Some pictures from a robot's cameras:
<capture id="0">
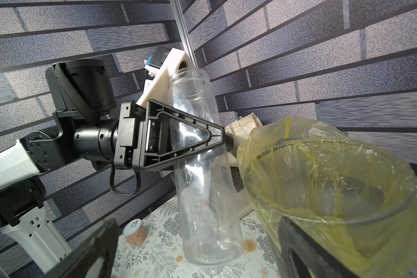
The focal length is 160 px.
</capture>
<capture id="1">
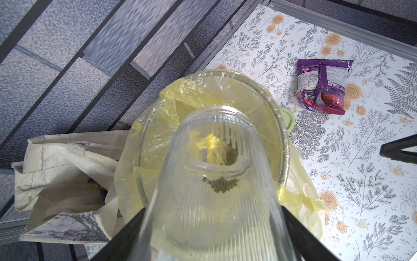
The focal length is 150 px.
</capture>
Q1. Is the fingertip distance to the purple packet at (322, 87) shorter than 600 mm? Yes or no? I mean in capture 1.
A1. Yes.

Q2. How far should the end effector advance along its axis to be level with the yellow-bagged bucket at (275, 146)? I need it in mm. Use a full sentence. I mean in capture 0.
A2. In the gripper's forward direction, the gap from the tips to the yellow-bagged bucket at (275, 146) measures 286 mm.

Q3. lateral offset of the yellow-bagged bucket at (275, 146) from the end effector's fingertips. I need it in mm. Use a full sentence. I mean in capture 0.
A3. Lining my fingers up with the yellow-bagged bucket at (275, 146) takes a sideways move of 194 mm right.

